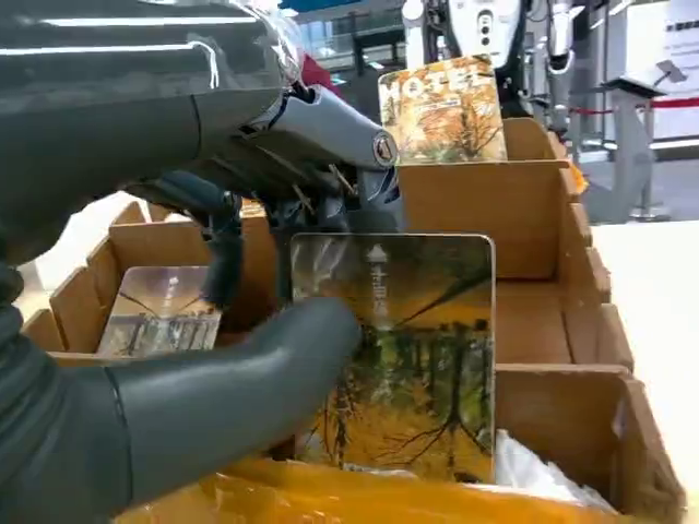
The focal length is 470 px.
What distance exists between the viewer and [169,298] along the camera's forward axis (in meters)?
0.199

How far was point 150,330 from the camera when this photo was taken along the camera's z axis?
0.193 m

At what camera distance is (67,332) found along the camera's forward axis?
0.191m

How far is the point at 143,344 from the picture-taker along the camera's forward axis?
7.50 inches

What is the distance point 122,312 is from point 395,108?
0.507 ft

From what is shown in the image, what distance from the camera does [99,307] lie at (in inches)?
8.17

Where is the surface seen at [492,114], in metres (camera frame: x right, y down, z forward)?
(0.068, -0.071, 0.222)

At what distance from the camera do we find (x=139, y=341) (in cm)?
19.2

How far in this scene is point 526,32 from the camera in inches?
69.71

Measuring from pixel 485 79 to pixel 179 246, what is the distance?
164mm

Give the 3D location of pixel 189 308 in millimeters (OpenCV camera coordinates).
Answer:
(-66, 19, 194)

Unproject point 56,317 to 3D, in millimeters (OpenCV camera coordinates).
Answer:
(-118, 22, 188)

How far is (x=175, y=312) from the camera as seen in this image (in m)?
0.195

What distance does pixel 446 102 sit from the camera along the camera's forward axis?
8.82 inches
